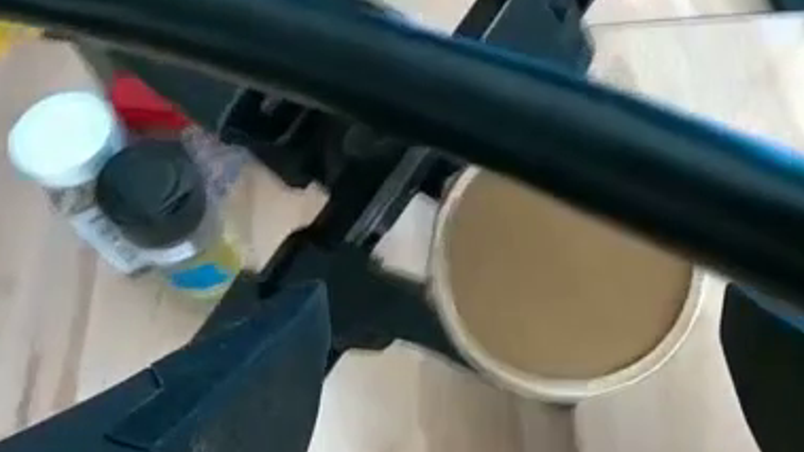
Would the pale lid at (66, 136) go between two walls 10 centimetres apart? Answer yes or no.
=> yes
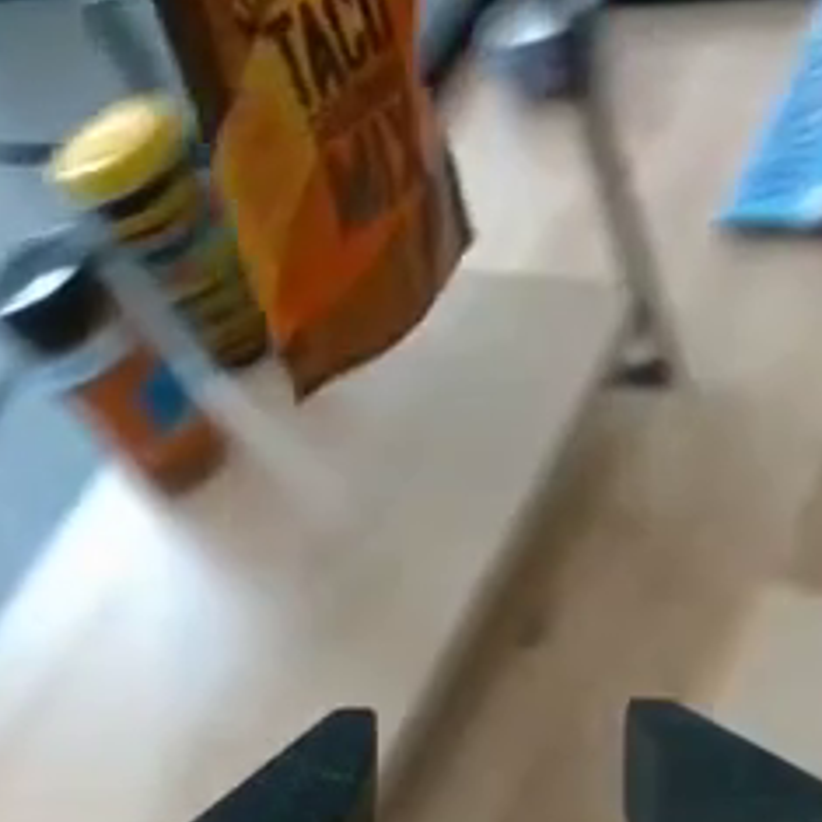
Would the lid at (47, 306) go between two walls 2 centimetres apart? Answer yes or no.
=> no
